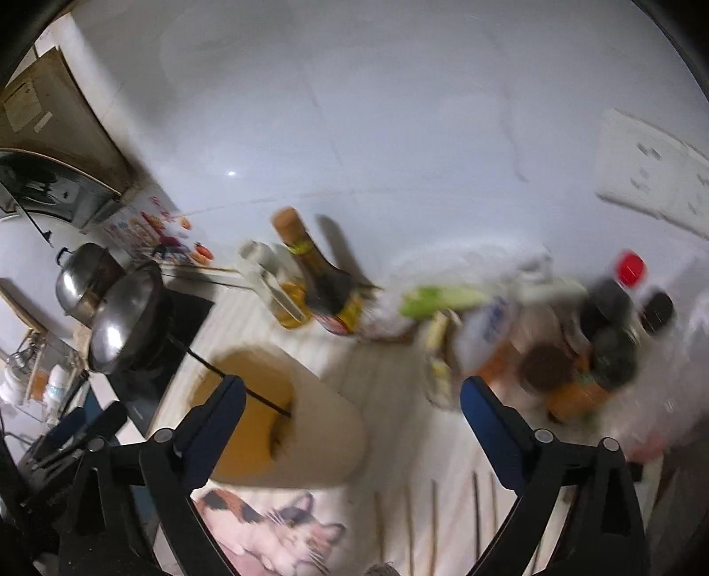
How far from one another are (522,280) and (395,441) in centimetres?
26.2

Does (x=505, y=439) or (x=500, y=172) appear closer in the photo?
(x=505, y=439)

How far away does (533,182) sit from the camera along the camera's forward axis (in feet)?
0.63

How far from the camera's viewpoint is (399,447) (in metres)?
0.33

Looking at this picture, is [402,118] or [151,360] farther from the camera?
[151,360]

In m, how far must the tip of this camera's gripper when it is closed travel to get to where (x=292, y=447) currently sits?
0.10

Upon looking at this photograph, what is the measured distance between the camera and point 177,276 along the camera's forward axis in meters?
0.77

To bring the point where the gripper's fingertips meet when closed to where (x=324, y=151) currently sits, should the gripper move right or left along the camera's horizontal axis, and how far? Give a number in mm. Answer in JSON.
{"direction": "left", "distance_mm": 32}

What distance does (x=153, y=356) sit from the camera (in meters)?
0.52

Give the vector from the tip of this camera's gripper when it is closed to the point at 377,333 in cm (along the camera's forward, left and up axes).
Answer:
(29.2, -3.4, -1.3)

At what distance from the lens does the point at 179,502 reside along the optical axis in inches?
1.64

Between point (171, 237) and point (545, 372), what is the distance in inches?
30.97

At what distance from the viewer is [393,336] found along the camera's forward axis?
1.350 ft

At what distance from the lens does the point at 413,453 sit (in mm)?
322

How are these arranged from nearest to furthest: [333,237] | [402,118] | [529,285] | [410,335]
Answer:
[402,118] → [529,285] → [333,237] → [410,335]

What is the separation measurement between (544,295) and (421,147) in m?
0.21

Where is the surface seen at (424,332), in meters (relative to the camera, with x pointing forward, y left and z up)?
(0.420, -0.109, -0.049)

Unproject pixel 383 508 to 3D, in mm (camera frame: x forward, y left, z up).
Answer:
(286, -39, -275)

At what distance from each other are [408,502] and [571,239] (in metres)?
0.37

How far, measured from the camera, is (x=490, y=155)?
0.627 feet

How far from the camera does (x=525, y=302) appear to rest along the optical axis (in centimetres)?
26.9

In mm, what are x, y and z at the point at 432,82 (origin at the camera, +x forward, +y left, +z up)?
(156, -60, 170)

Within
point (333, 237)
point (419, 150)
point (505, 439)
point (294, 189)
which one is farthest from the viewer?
point (333, 237)

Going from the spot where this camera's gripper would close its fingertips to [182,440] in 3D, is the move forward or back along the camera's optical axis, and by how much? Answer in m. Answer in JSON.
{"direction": "back", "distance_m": 0.065}

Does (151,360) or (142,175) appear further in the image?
(151,360)

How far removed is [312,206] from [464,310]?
223mm

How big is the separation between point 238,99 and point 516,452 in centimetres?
34.8
